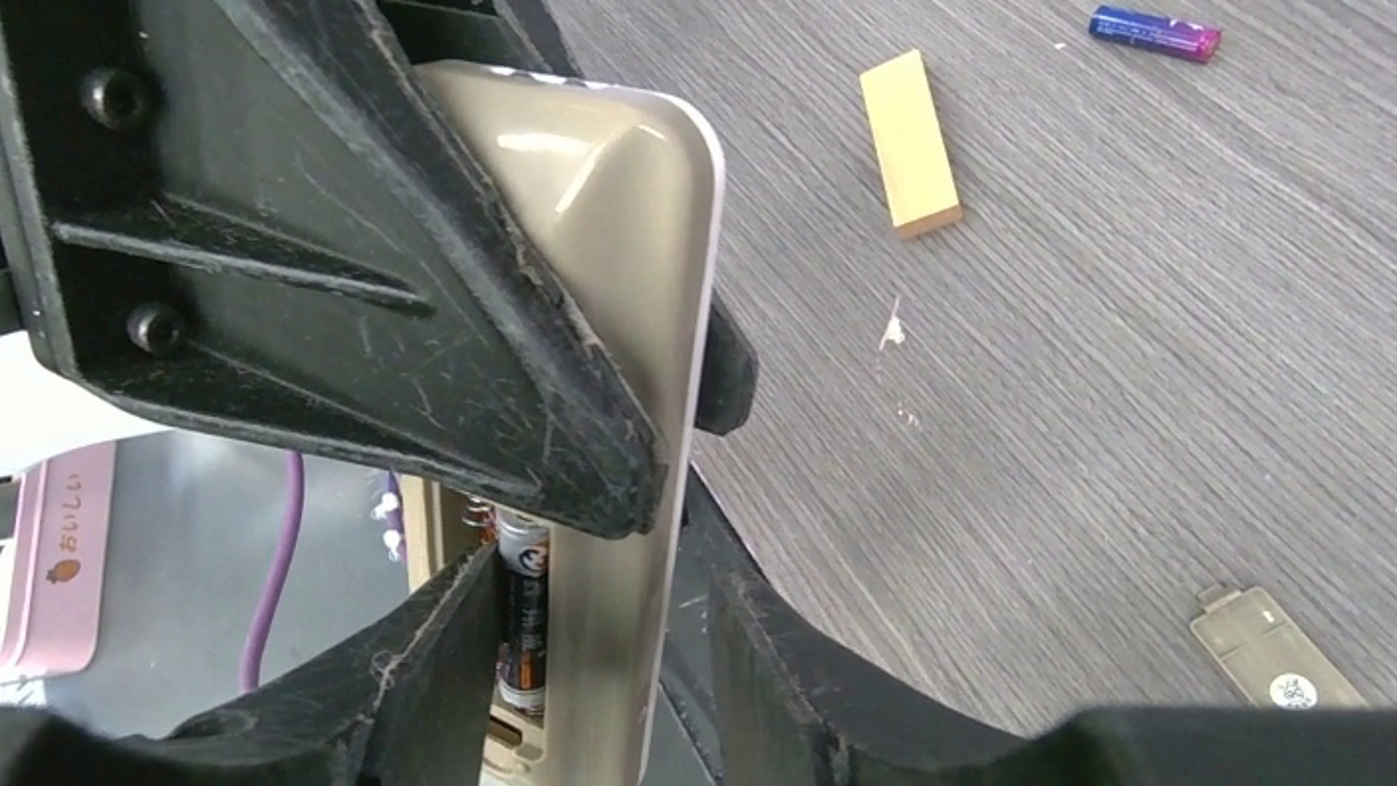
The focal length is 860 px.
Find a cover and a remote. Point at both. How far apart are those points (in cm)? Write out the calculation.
Cover: at (1272, 655), depth ≈ 26.0 cm
Remote: at (616, 241), depth ≈ 10.3 cm
Gap across the image ≈ 21.7 cm
Depth gap = 26.0 - 10.3 = 15.7 cm
Straight-line distance = √(gap across the image² + depth gap²) = √(21.7² + 15.7²) = 26.8 cm
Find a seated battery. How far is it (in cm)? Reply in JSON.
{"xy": [516, 598], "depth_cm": 13.8}
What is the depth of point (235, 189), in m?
0.11
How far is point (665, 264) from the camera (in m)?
0.10
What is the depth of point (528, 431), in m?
0.11
